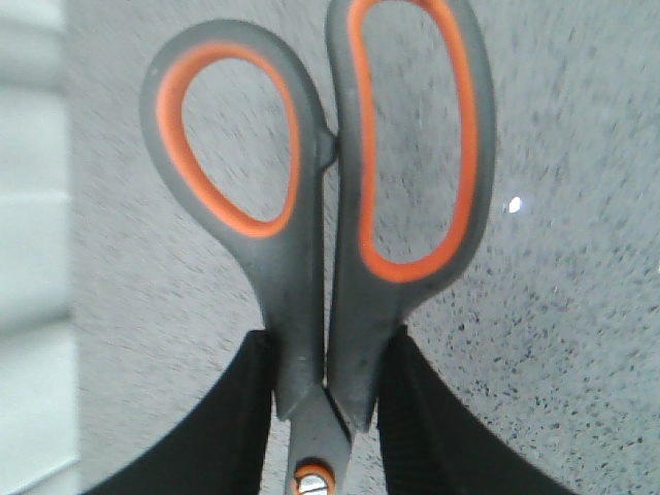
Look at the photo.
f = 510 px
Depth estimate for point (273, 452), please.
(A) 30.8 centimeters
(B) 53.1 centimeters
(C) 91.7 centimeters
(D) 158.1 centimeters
A
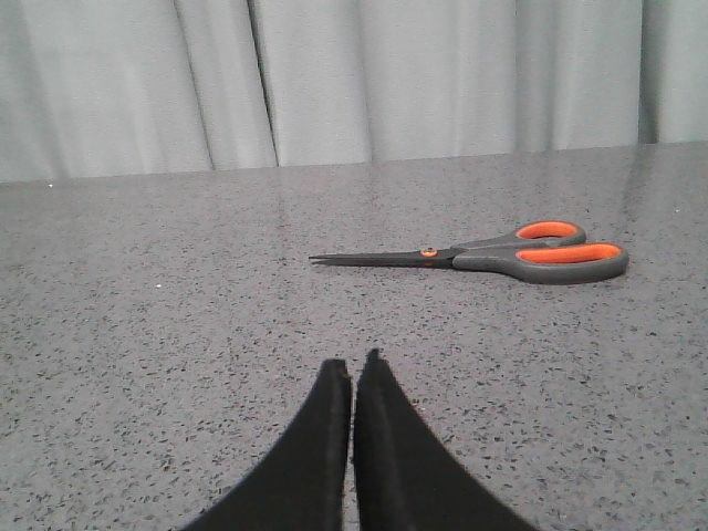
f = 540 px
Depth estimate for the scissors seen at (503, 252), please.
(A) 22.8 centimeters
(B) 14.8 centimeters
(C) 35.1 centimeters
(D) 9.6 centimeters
C
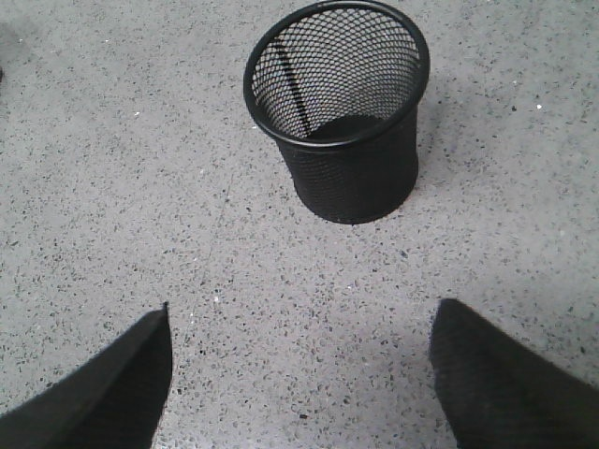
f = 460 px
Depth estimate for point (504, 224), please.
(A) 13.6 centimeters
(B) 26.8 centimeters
B
